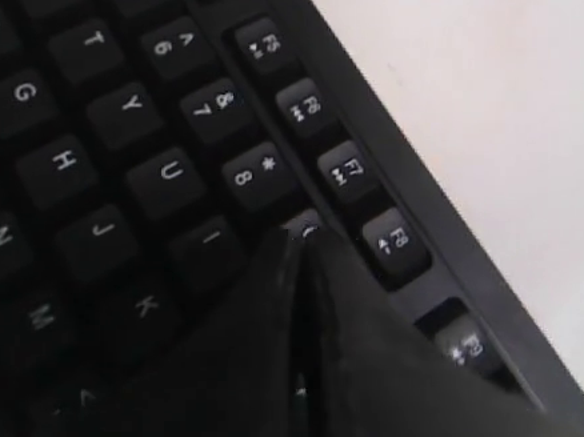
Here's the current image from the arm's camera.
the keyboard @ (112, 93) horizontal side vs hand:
left
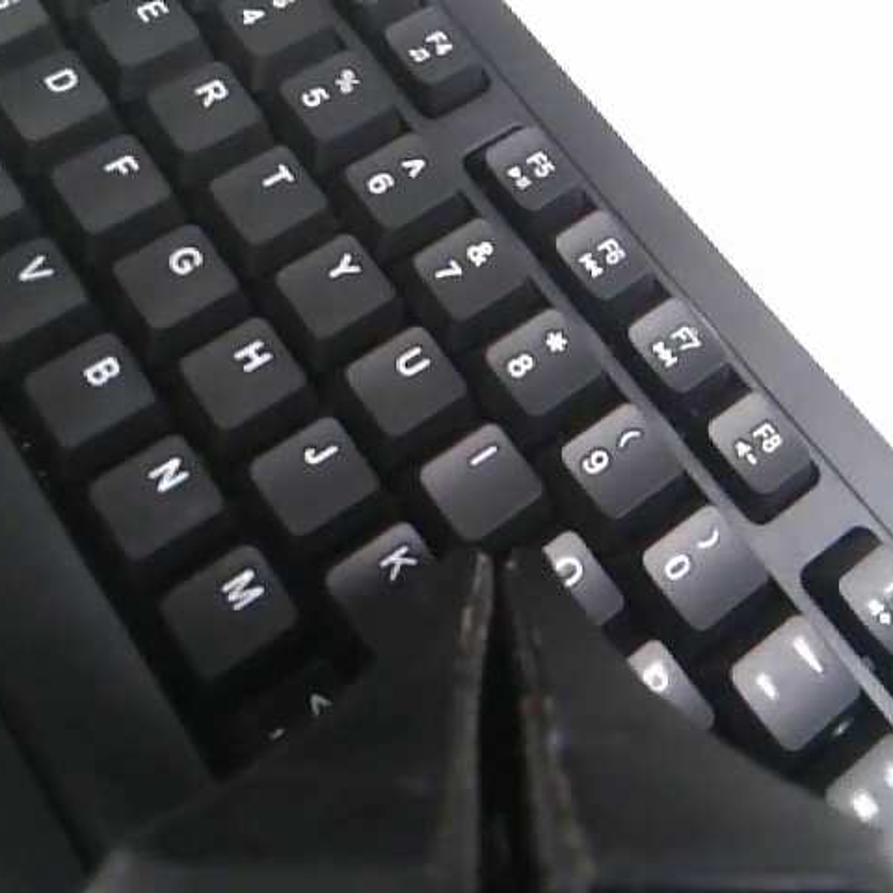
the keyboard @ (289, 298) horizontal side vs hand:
left
